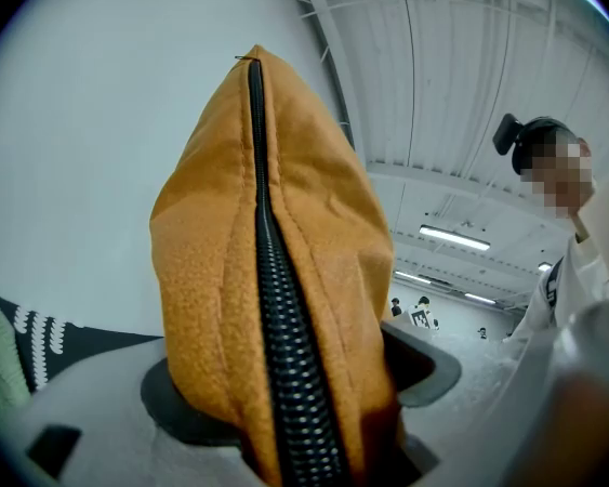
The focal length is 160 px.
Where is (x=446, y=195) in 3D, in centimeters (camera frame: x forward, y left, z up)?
(180.4, -197.7, 68.9)

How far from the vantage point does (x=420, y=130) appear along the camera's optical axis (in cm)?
128.5

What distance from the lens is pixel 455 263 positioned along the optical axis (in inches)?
122.42

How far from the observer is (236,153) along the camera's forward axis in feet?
0.39

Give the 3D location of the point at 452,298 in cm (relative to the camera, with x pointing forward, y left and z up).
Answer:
(416.3, -496.5, -183.3)

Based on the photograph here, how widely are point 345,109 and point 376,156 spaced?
75.6 centimetres

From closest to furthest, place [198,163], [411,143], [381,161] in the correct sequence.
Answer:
[198,163] < [411,143] < [381,161]

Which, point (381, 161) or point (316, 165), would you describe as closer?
point (316, 165)

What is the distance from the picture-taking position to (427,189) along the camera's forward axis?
6.283 ft

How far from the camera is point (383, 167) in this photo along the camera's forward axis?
191.7 centimetres

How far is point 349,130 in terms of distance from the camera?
5.163ft

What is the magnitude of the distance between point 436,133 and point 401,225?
204.3 centimetres

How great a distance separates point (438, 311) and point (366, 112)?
5.85m

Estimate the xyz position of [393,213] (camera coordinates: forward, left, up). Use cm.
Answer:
(280.4, -165.4, 56.5)

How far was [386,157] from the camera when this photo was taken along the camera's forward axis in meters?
1.81

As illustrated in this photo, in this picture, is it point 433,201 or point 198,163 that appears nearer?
point 198,163

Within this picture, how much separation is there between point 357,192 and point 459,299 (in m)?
6.74

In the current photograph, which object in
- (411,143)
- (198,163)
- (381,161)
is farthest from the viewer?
(381,161)

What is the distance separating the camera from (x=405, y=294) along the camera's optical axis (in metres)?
4.59

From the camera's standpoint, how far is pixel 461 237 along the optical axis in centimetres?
195.6

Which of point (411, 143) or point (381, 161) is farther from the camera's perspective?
point (381, 161)

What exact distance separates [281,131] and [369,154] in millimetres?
2229

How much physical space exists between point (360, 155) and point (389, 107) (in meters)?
0.63
